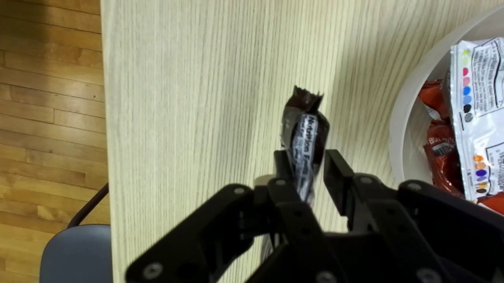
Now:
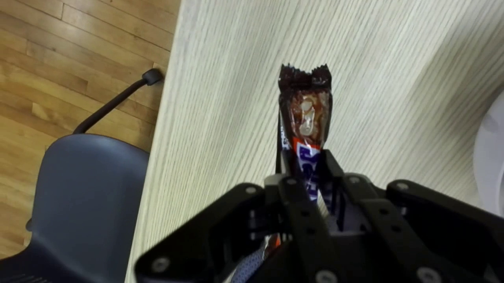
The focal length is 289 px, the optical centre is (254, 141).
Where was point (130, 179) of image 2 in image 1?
hidden
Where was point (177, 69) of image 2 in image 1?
[117, 149]
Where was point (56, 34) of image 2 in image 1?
[51, 137]
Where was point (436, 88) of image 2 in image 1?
[346, 112]
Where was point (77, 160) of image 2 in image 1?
[73, 254]
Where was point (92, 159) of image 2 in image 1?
[87, 249]
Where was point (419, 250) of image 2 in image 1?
on the gripper
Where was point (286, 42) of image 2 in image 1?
[203, 104]
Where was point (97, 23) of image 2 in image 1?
[84, 119]
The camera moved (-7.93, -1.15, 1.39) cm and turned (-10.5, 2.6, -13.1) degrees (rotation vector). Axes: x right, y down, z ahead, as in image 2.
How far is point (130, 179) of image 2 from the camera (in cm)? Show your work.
Same point in image 1: hidden, so can't triangulate
Depth by eye ≈ 67.2 cm
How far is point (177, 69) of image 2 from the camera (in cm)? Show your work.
Same point in image 1: (117, 149)
Lens distortion: small
With the camera's turn undone = (117, 149) rotated by (10.5, -2.6, 13.1) degrees = (105, 61)
Parallax in x = 105 − 177 = -72 px
Pixels from centre = 105 − 254 = -149 px
Depth = (focal length × move right − pixels from centre × move ahead) ÷ parallax = (289 × (-7.93) − (-149) × 1.39) ÷ (-72) = (-2291.77 − (-207.11)) ÷ (-72) = -2084.66 ÷ (-72) = 29.0 cm
